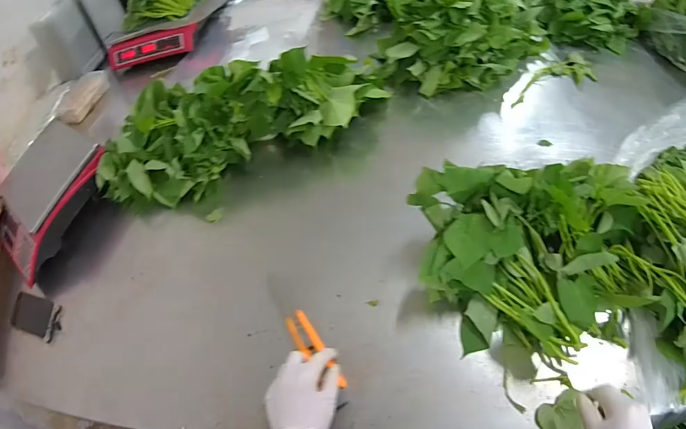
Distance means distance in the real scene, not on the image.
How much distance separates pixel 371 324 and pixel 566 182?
12.47 inches

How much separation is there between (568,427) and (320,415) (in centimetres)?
29.8

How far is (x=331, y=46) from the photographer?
0.975 m

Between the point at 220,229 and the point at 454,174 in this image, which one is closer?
the point at 454,174

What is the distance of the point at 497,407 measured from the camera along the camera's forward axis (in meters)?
0.449

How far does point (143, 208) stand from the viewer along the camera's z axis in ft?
2.518

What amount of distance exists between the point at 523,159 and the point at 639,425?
47.4 cm

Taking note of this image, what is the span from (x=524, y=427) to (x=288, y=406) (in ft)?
0.920

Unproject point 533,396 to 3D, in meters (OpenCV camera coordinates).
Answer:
(0.224, 0.223, 0.444)

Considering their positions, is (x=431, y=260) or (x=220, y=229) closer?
(x=431, y=260)

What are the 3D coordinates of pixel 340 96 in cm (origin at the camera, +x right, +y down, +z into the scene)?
(-0.9, -19.6, 69.4)

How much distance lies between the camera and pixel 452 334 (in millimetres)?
518

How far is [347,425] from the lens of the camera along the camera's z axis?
478 millimetres

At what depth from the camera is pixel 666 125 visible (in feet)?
2.048

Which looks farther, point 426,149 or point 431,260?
point 426,149

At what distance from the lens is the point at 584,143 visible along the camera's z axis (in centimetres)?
66.6

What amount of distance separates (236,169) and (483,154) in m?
0.440

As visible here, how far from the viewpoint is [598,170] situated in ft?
1.686

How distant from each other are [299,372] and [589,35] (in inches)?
36.97

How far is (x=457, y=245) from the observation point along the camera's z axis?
0.501 metres

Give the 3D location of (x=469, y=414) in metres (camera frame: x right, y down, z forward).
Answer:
(0.145, 0.242, 0.454)
